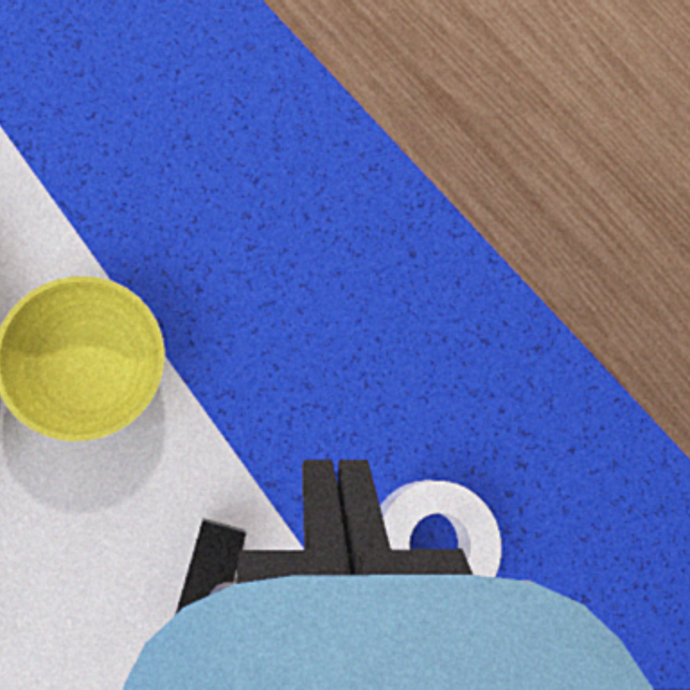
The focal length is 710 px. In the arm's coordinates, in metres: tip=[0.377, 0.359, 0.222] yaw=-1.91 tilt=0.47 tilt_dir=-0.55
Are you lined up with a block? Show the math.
Block: at (211, 561)
Where the gripper would land: (260, 478)
Error right in the picture ~ -0.026 m
Error up in the picture ~ -0.039 m
Picture right, in the arm's axes = (cos(yaw), sin(yaw)) = (cos(-1.91), sin(-1.91)) = (-0.333, -0.943)
Picture up, in the arm's axes = (-sin(yaw), cos(yaw)) = (0.943, -0.333)
Move = error right * picture right + error up * picture up = -0.026 * (-0.333, -0.943) + (-0.039) * (0.943, -0.333) = (-0.028, 0.038) m
New position = tip + move = (0.377, 0.359) + (-0.028, 0.038) = (0.349, 0.397) m
Distance to move = sqrt((-0.028)**2 + 0.038**2) = 0.047 m
Lined up (within 0.02 m)? 0.047 >= 0.02, so no
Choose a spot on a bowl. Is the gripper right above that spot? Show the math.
Bowl: at (78, 358)
Where the gripper would land: (260, 478)
Error right in the picture ~ -0.095 m
Error up in the picture ~ 0.063 m
Picture right, in the arm's axes = (cos(yaw), sin(yaw)) = (cos(-1.91), sin(-1.91)) = (-0.333, -0.943)
Picture up, in the arm's axes = (-sin(yaw), cos(yaw)) = (0.943, -0.333)
Move = error right * picture right + error up * picture up = -0.095 * (-0.333, -0.943) + 0.063 * (0.943, -0.333) = (0.091, 0.069) m
New position = tip + move = (0.377, 0.359) + (0.091, 0.069) = (0.468, 0.428) m
Distance to move = sqrt(0.091**2 + 0.069**2) = 0.114 m
Lined up (within 0.02 m)? 0.114 >= 0.02, so no
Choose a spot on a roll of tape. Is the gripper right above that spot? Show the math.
Roll of tape: at (457, 511)
Where the gripper would land: (260, 478)
Error right in the picture ~ 0.098 m
Error up in the picture ~ -0.017 m
Picture right, in the arm's axes = (cos(yaw), sin(yaw)) = (cos(-1.91), sin(-1.91)) = (-0.333, -0.943)
Picture up, in the arm's axes = (-sin(yaw), cos(yaw)) = (0.943, -0.333)
Move = error right * picture right + error up * picture up = 0.098 * (-0.333, -0.943) + (-0.017) * (0.943, -0.333) = (-0.049, -0.087) m
New position = tip + move = (0.377, 0.359) + (-0.049, -0.087) = (0.328, 0.272) m
Distance to move = sqrt((-0.049)**2 + (-0.087)**2) = 0.100 m
Lined up (within 0.02 m)? 0.100 >= 0.02, so no
